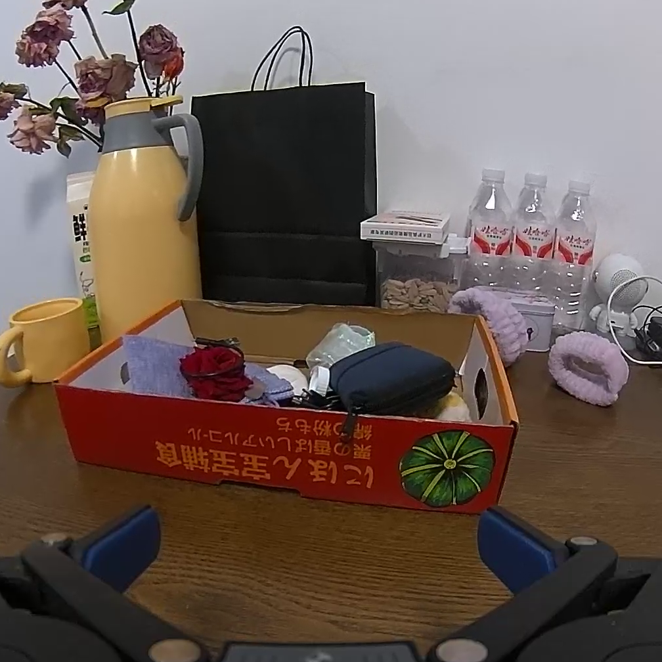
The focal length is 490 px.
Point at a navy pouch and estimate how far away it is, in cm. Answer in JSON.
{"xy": [394, 377], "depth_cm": 29.0}
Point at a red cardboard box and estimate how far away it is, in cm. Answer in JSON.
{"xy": [416, 463], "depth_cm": 30.0}
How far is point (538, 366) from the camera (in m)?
0.546
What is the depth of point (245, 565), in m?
0.276
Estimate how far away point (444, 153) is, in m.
0.632
